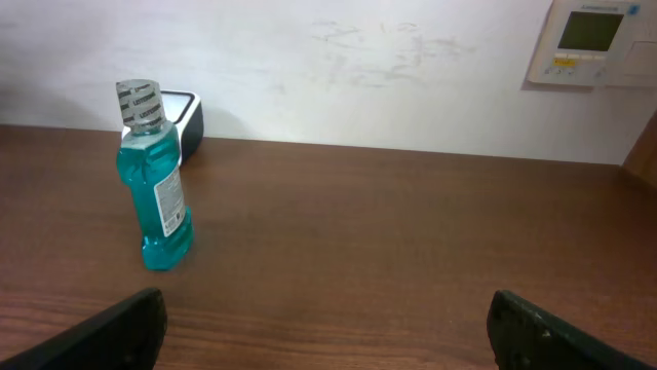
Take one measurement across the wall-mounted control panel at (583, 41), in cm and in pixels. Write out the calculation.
Physical span ≈ 14.8 cm
Endpoints: (541, 39), (633, 44)
Span in pixels = √((633 − 541)² + (44 − 39)²) = 92 px
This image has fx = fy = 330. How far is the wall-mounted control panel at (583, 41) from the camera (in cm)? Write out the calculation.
Depth = focal length × physical span / span in pixels = 330 × 14.8 / 92 = 53.1 cm
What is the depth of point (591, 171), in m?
0.610
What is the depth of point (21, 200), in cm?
41.8
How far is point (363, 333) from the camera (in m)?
0.281
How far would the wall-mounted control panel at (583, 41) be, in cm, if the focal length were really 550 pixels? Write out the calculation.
Depth = focal length × physical span / span in pixels = 550 × 14.8 / 92 = 88.5 cm
